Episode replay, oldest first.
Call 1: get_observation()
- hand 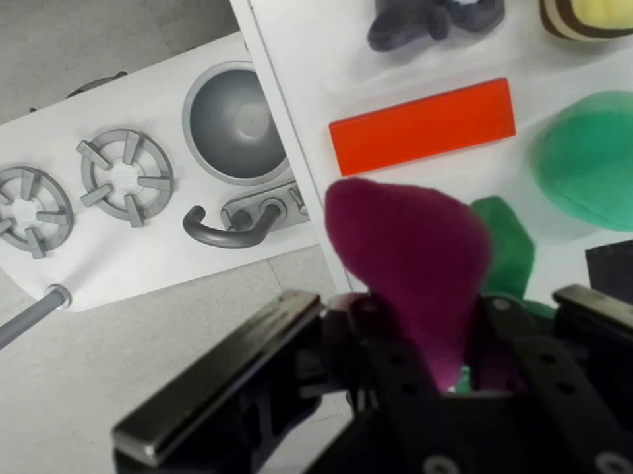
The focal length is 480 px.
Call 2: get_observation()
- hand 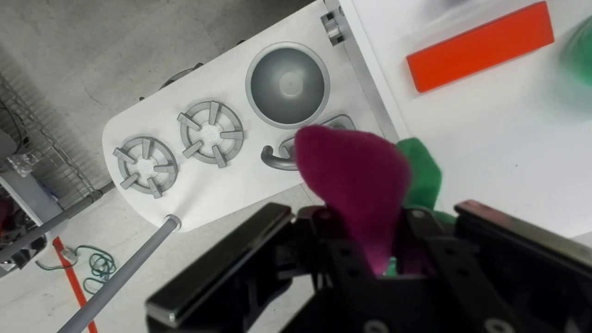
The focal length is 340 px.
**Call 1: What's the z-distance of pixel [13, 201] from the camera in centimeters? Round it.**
Roughly 71 centimetres from the viewpoint.

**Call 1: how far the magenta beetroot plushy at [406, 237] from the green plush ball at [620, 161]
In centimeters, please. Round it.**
About 12 centimetres.

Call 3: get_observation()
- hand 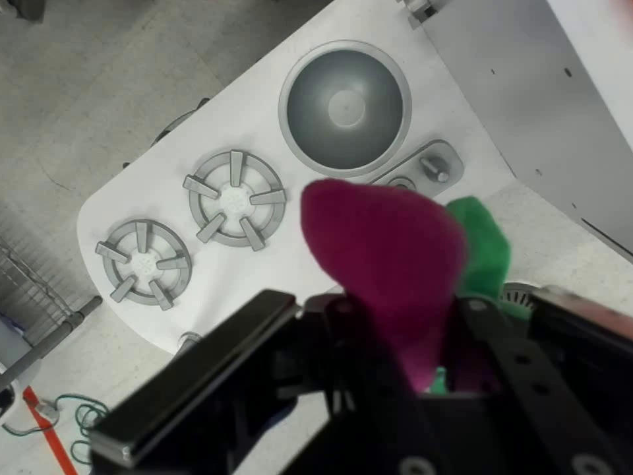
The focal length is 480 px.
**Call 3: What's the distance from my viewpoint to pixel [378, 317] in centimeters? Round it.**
It's about 12 centimetres away.

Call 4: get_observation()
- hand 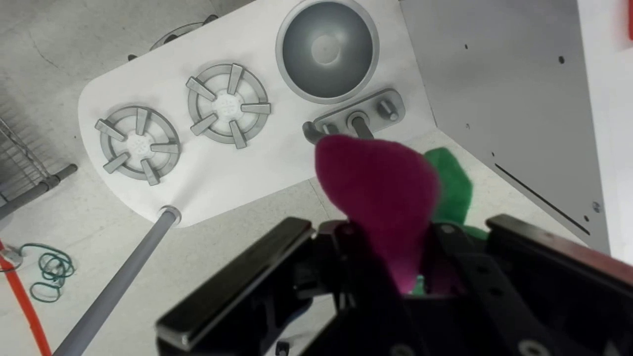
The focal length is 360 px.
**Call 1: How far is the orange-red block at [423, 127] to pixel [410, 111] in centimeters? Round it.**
Roughly 1 centimetre in a straight line.

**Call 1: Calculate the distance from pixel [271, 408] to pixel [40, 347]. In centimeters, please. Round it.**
Roughly 152 centimetres.

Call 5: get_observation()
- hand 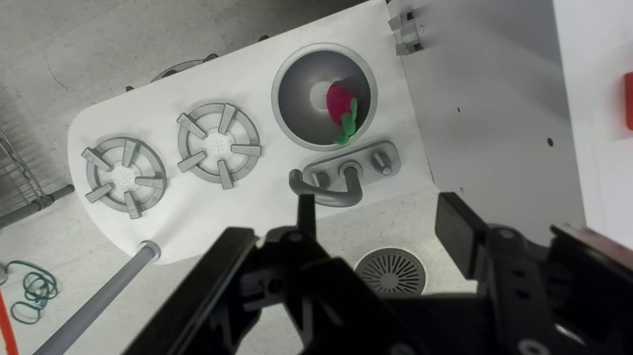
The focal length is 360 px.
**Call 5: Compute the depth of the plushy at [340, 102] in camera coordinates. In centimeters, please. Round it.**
Approximately 58 centimetres.

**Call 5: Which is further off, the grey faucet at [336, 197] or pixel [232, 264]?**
The grey faucet at [336, 197] is further.

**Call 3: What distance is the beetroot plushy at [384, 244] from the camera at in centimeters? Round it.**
I'd estimate 15 centimetres.

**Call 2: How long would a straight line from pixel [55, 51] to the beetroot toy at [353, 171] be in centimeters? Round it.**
Looks like 135 centimetres.

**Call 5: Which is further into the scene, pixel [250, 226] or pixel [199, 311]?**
Farther: pixel [250, 226]

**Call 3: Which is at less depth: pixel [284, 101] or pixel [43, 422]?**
The nearer one is pixel [284, 101].

